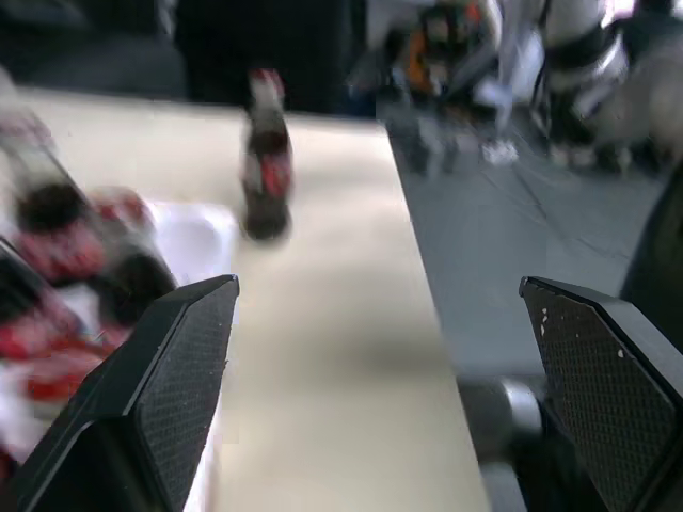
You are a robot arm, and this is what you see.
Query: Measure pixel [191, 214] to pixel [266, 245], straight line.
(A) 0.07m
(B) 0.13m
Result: (B) 0.13m
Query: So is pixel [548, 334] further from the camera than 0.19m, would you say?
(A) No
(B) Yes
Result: (A) No
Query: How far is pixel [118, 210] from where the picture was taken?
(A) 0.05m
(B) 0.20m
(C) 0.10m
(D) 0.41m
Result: (B) 0.20m
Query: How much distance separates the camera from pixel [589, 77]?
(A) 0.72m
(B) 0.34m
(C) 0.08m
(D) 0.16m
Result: (B) 0.34m
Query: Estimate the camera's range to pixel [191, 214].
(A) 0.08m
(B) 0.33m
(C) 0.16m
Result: (B) 0.33m
